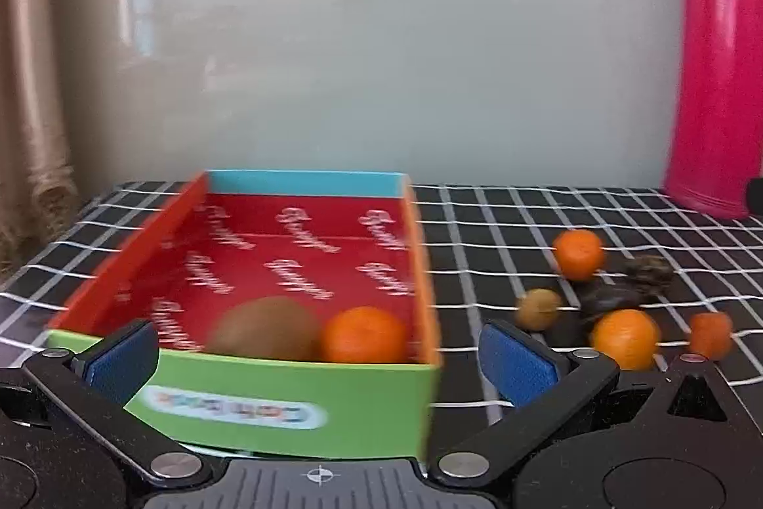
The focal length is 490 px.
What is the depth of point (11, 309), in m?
0.302
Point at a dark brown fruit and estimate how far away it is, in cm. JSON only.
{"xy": [650, 272], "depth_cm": 29.5}
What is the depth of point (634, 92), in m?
0.507
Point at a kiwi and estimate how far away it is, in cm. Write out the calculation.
Pixel: (268, 328)
Opposite edges: (214, 324), (320, 330)
Size in the image = sqrt((320 - 214)^2 + (330 - 324)^2) = 106 px
Actual size: about 5.2 cm
Distance from the camera = focal length * actual size / size in the image = 490 * 5.2 / 106 = 24.0 cm
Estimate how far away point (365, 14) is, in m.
0.527
